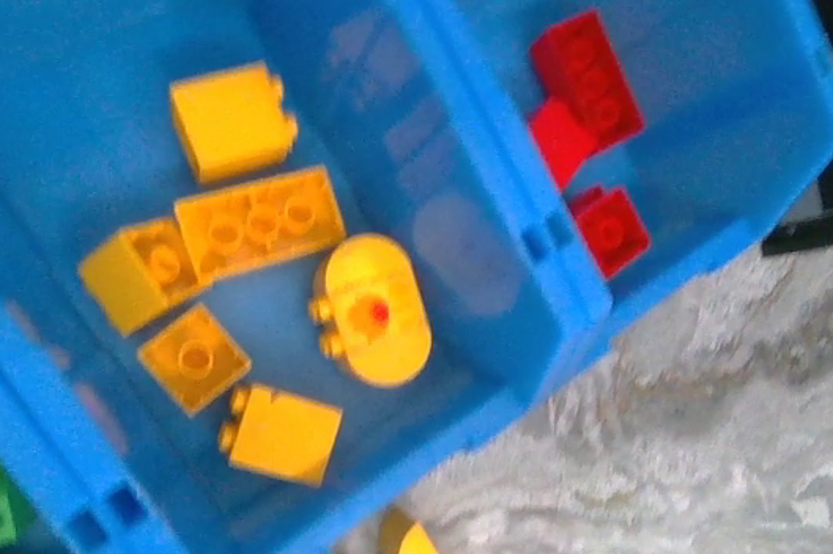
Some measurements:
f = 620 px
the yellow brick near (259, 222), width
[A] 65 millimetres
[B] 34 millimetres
B
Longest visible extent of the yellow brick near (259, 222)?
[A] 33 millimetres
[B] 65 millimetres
B
